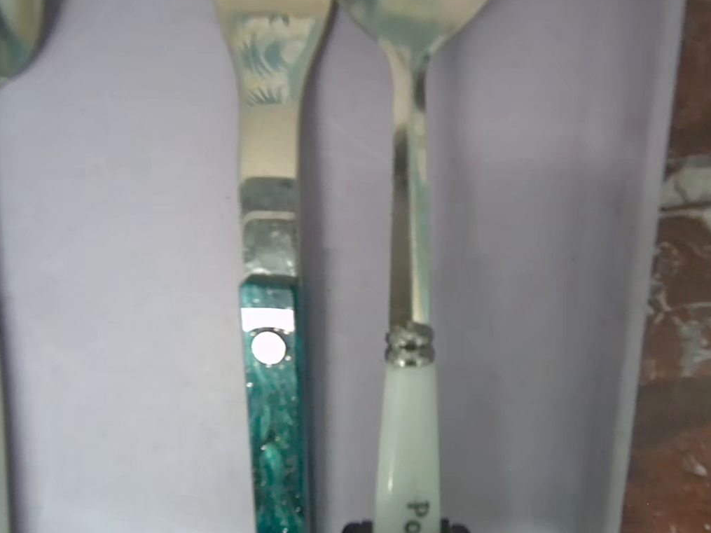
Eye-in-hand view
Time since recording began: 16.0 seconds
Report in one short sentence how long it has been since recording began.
It has been 16.0 seconds since recording began.
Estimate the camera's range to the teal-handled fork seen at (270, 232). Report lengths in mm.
approx. 97 millimeters
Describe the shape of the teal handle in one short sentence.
The teal handle is long, narrow and straight-sided.
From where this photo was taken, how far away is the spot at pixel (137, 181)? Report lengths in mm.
approx. 103 millimeters
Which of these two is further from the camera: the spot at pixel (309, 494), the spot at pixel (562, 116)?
the spot at pixel (309, 494)
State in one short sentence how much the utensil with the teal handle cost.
I can't tell its price from the photo.
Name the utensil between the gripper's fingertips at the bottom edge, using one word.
Spoon
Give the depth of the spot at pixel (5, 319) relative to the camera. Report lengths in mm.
approx. 116 millimeters
